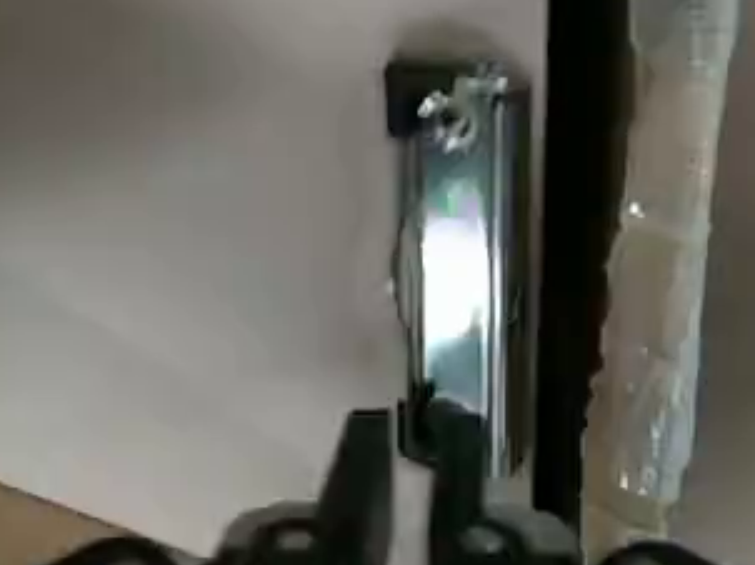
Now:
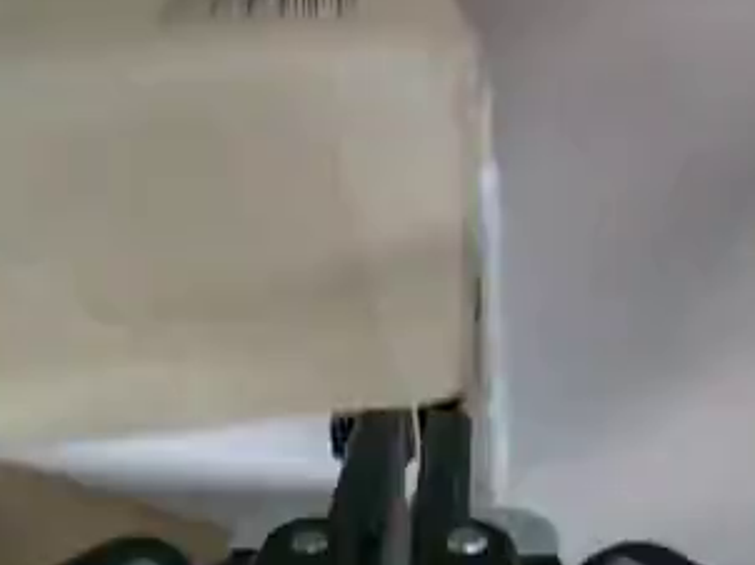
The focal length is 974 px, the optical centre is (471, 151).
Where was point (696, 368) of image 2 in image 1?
out of view
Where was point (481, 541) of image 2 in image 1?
on the gripper
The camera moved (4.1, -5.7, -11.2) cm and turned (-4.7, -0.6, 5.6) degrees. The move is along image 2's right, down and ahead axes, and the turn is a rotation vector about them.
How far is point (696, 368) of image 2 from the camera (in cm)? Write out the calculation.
In image 1: out of view, so can't triangulate
Estimated depth ≈ 54.8 cm
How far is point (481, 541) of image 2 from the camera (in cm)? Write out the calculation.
In image 1: it moves with the camera, so can't triangulate
Estimated depth ≈ 10.8 cm
